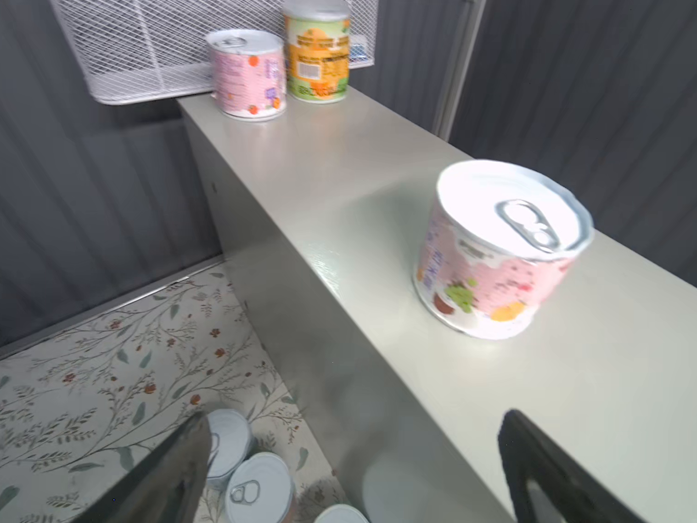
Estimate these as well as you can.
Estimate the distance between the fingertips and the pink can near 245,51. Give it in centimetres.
31.8 cm.
